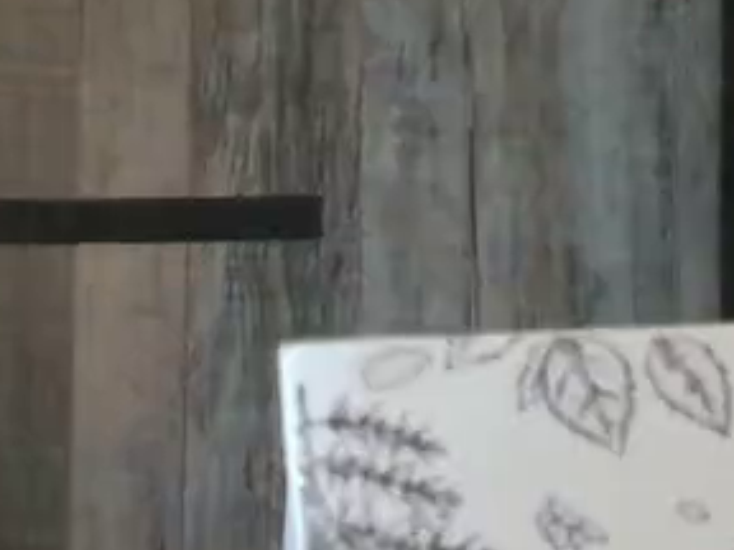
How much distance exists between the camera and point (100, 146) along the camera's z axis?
2.076 feet

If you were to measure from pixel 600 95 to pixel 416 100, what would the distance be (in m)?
0.078

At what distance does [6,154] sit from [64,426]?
0.115 meters

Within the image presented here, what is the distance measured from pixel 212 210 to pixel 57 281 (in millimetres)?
71

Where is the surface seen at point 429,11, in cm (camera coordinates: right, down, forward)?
(2.6, -11.1, 65.6)

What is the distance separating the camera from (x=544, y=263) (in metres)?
0.649

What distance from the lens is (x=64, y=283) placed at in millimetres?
624

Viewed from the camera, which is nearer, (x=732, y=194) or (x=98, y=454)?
(x=98, y=454)

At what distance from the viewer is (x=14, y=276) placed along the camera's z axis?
62.2 centimetres

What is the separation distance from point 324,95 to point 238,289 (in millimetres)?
90

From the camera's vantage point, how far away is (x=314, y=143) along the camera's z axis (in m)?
0.643

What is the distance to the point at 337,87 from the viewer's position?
2.124 ft

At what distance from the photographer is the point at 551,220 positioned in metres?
0.652

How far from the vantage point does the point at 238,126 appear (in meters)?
0.641

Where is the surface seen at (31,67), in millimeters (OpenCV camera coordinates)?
(-139, -86, 634)

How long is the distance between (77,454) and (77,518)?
2.6 cm

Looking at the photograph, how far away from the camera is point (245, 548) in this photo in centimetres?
61.9

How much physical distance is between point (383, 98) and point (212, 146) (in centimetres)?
7.5

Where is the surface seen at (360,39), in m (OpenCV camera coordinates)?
(-0.003, -0.099, 0.651)
